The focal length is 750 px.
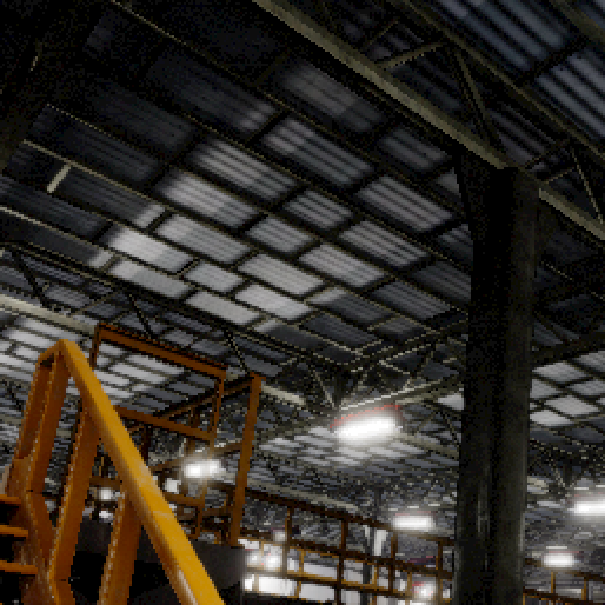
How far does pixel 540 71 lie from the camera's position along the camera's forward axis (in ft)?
25.1

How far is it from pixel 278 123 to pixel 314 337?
604cm

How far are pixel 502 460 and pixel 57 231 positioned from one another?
825cm

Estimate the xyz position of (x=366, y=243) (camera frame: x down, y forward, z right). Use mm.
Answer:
(-763, 11086, 946)

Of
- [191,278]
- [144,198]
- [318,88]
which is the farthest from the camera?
[191,278]

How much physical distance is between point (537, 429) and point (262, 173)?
10.9 metres

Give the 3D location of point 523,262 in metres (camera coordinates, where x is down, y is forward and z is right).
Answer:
(-0.32, 6.87, 2.02)

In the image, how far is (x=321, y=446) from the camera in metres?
21.5

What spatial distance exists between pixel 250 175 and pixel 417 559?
87.4 ft

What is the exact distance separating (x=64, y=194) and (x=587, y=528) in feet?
79.9

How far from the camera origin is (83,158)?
33.5 feet

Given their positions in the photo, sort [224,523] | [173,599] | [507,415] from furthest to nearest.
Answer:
[224,523]
[507,415]
[173,599]

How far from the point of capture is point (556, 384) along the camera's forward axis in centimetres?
1486

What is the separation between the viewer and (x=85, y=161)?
1026 centimetres

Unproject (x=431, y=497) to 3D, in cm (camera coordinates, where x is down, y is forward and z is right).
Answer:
(706, 2593, 467)

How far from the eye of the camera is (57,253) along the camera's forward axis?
1269 cm

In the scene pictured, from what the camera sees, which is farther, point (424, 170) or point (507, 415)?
point (424, 170)

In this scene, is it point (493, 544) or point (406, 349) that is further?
point (406, 349)

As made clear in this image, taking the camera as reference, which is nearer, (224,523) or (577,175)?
(577,175)

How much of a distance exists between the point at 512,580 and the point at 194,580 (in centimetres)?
407

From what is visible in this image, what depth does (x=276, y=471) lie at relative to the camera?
25010 mm

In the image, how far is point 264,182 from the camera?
33.1 feet

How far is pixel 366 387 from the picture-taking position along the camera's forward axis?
16.3 m
